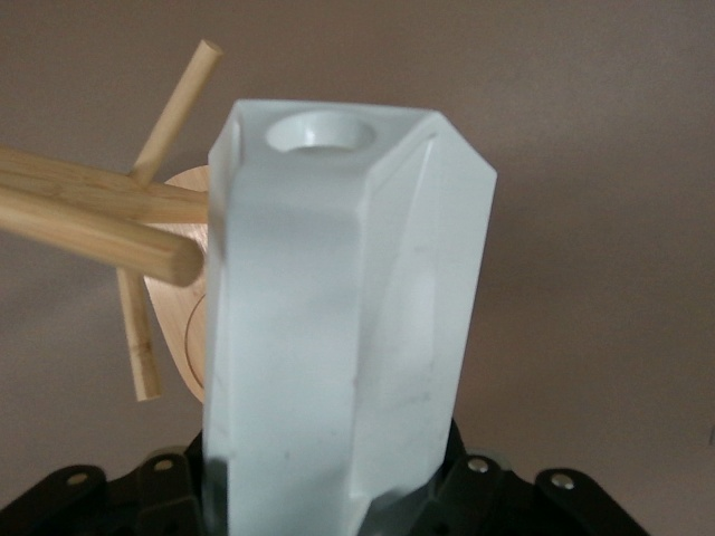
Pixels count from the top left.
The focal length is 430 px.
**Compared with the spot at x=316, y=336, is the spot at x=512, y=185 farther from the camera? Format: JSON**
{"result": true}

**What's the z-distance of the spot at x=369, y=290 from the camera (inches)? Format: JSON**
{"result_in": 3.2}

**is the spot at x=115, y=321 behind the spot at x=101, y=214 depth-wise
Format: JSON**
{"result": true}

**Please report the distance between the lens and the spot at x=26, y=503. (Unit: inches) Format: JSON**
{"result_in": 3.8}

